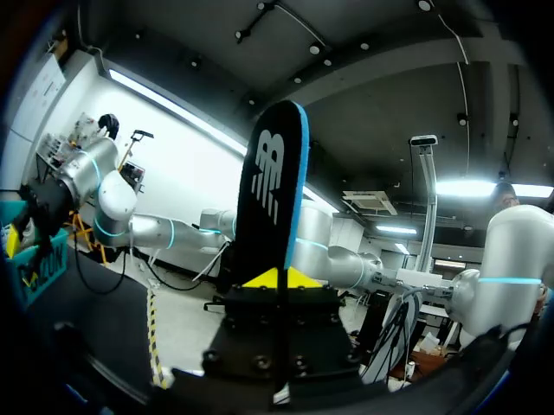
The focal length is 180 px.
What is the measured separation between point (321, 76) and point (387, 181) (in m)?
2.749

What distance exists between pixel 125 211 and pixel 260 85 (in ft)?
9.165

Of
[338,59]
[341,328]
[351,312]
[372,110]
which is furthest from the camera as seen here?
[351,312]

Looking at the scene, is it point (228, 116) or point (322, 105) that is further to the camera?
point (228, 116)

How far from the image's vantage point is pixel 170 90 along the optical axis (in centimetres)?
211.9

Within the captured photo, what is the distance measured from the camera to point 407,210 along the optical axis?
3545mm

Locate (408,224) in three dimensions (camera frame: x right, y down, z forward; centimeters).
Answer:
(324.3, 51.7, 378.7)

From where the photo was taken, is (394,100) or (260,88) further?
(260,88)

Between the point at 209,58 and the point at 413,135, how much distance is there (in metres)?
3.350

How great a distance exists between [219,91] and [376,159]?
10.043 feet

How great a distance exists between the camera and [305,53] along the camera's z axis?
1.592 m

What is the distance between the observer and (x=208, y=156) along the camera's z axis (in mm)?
2947

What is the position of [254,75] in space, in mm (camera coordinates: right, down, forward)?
(-391, -1918, 2214)

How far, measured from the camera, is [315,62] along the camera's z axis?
1645 millimetres

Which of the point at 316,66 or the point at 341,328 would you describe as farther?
the point at 316,66

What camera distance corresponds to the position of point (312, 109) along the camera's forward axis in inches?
101.75

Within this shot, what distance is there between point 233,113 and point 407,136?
2849mm

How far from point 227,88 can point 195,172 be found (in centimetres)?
156.8

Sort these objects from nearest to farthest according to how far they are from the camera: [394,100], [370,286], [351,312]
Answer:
1. [370,286]
2. [394,100]
3. [351,312]

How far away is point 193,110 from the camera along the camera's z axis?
2.395 m

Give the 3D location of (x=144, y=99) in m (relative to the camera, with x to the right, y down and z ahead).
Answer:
(-2.373, -1.830, 2.136)

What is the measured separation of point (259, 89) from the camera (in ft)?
8.094

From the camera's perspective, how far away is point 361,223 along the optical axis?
488.6 cm
